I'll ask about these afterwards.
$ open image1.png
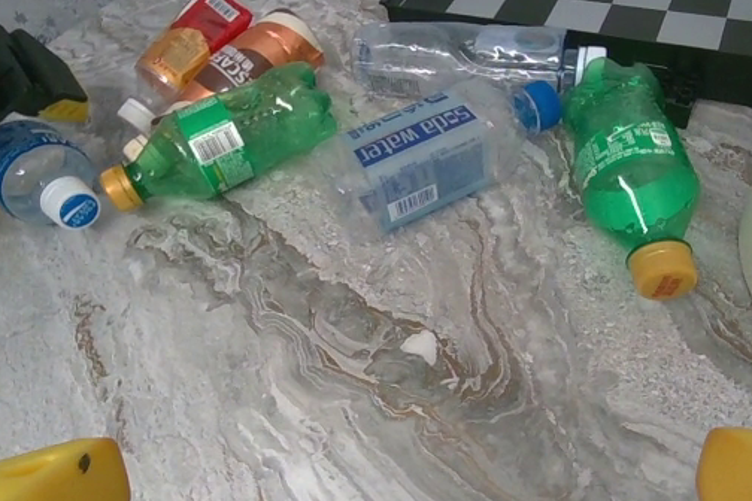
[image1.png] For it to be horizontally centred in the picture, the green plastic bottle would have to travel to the left.
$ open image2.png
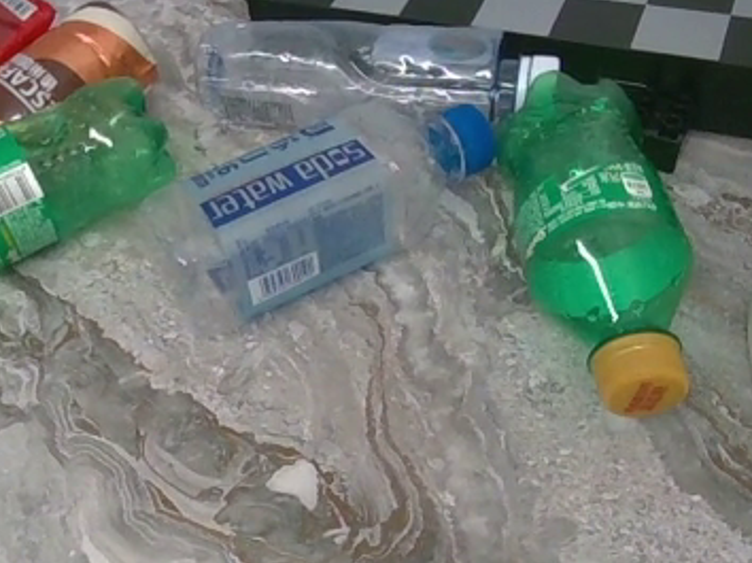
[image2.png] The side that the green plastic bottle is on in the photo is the right.
